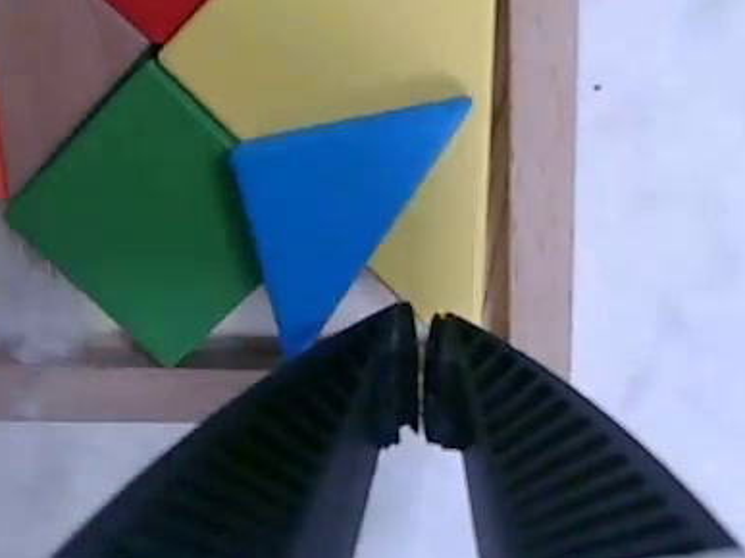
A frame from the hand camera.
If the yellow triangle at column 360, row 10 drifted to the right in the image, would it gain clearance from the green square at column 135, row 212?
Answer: Yes.
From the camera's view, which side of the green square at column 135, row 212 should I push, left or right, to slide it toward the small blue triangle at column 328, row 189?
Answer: Left.
